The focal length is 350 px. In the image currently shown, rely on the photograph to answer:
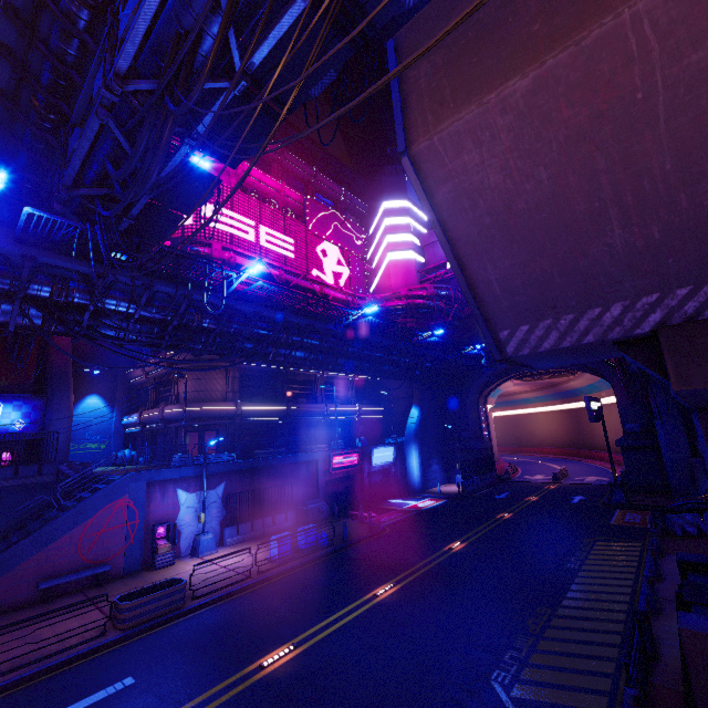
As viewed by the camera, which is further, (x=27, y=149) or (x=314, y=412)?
(x=314, y=412)

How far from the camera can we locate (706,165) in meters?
4.93

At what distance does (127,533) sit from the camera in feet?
56.6

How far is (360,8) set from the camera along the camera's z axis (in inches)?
444

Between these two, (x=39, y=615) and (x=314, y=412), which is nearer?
(x=39, y=615)

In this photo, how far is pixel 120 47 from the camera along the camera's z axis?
7.95m

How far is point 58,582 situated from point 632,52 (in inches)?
903

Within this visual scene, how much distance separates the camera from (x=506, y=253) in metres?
6.79

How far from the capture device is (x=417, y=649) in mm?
10055

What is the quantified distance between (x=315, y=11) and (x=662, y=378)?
14.2 meters

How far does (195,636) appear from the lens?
11500 mm

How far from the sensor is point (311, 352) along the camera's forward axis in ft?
72.3

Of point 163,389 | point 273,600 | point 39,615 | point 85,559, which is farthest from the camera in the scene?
point 163,389

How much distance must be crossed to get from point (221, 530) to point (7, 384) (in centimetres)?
1897

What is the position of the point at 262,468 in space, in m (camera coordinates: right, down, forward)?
(-6.13, 7.69, 23.78)

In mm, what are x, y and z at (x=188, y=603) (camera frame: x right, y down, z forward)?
(-6296, 9497, 13477)

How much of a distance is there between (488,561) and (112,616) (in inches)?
601

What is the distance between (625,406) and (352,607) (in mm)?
28436

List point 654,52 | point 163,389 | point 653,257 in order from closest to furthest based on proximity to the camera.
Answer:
point 654,52, point 653,257, point 163,389

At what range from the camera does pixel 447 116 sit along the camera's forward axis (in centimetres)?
596

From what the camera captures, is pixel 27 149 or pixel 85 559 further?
pixel 85 559

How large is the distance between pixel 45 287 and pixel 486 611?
18.7m

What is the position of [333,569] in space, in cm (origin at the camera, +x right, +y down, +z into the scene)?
(-95, 1002, 1648)
